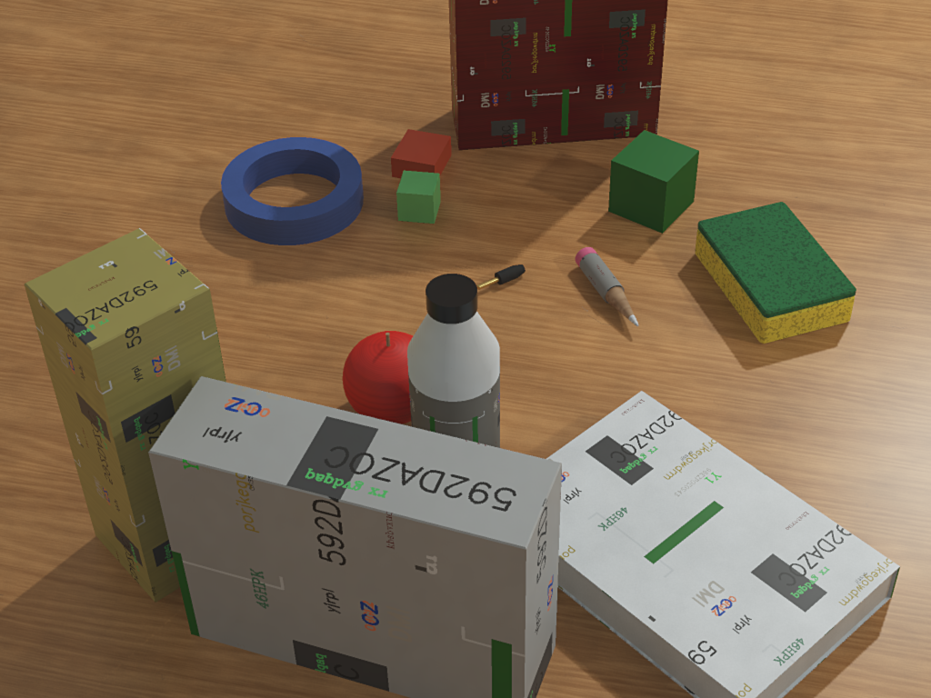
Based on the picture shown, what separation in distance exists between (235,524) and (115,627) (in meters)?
0.146

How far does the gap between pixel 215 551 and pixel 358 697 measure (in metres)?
0.120

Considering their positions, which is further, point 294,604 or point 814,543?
point 814,543

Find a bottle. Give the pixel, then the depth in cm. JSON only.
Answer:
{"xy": [455, 365], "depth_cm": 88.0}

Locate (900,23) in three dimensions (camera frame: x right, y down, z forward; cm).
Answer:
(39.6, -29.7, 137.5)

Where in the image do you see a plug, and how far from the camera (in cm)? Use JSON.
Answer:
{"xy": [504, 275], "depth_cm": 110.9}

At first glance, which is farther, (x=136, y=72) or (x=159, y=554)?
(x=136, y=72)

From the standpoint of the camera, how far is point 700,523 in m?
0.905

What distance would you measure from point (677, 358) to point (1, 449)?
0.463 meters

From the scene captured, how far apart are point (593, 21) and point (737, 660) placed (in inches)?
21.52

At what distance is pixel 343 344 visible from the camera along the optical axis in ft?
3.514

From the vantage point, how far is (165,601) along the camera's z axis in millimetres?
906

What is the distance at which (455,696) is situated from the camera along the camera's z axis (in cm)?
83.5

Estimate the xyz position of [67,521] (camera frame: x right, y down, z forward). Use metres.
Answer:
(-0.251, 0.109, 0.954)

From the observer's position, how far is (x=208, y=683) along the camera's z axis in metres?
0.862

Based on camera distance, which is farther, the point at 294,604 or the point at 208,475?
the point at 294,604

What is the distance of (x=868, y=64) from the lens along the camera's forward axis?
1.326m

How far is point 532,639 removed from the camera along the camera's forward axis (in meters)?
0.798

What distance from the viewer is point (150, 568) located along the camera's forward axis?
2.903ft
